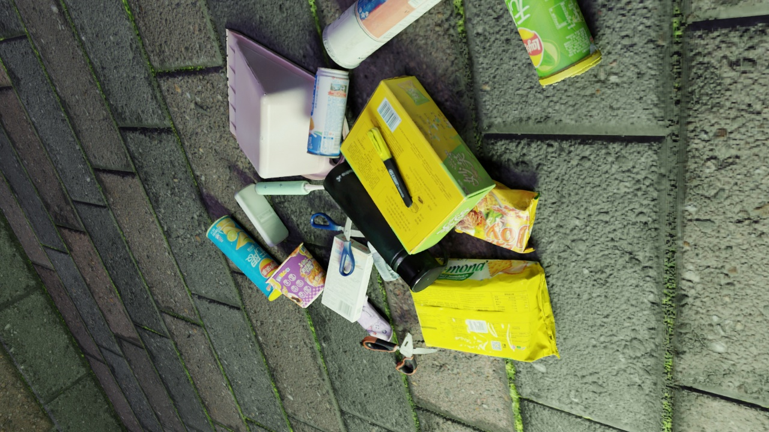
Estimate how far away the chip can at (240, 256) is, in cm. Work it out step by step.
Opposite edges: (212, 223), (281, 293)
Real size across the view ≈ 21.9 cm
Apparent size = √((281 − 212)² + (293 − 223)²) = 98 px
Focal length ≈ 550 px
Depth = focal length × real size / apparent size = 550 × 21.9 / 98 = 122.9 cm
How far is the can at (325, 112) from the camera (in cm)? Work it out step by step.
Opposite edges: (333, 69), (323, 156)
Real size across the view ≈ 13.8 cm
Apparent size = √((333 − 323)² + (156 − 69)²) = 88 px
Depth = focal length × real size / apparent size = 550 × 13.8 / 88 = 86.2 cm
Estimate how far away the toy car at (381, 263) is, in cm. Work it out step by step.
Opposite edges: (367, 242), (398, 278)
Real size across the view ≈ 8.6 cm
Apparent size = √((398 − 367)² + (278 − 242)²) = 48 px
Depth = focal length × real size / apparent size = 550 × 8.6 / 48 = 98.5 cm
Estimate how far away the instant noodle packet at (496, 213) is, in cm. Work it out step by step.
Opposite edges: (457, 223), (534, 249)
Real size across the view ≈ 11.8 cm
Apparent size = √((534 − 457)² + (249 − 223)²) = 81 px
Depth = focal length × real size / apparent size = 550 × 11.8 / 81 = 80.1 cm
